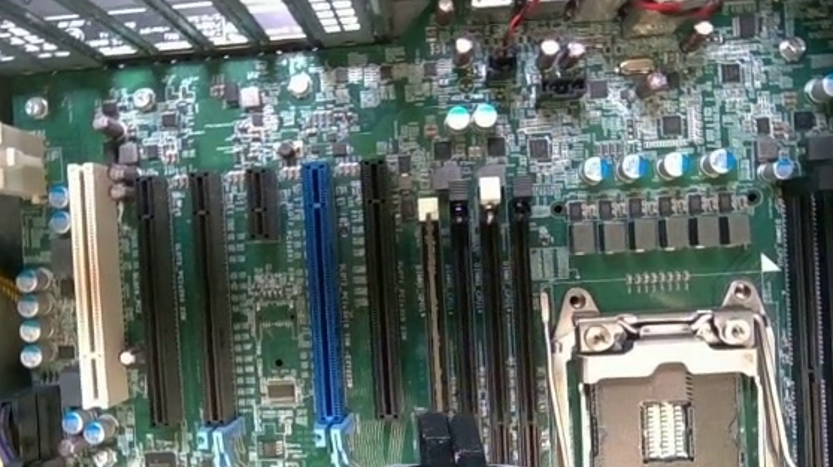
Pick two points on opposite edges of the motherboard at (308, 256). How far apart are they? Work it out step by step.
Physical span ≈ 27.2 cm
Edges: (27, 266), (785, 241)
Apparent span = sqrt((785 - 27)^2 + (266 - 241)^2) = 758 px
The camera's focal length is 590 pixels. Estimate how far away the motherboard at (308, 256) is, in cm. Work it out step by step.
Distance = focal length * physical span / apparent span = 590 * 27.2 / 758 = 21.2 cm
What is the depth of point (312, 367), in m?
0.212
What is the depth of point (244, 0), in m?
0.175
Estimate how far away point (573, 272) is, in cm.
20.4
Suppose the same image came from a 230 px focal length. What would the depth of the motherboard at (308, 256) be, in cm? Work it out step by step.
Distance = focal length * physical span / apparent span = 230 * 27.2 / 758 = 8.3 cm
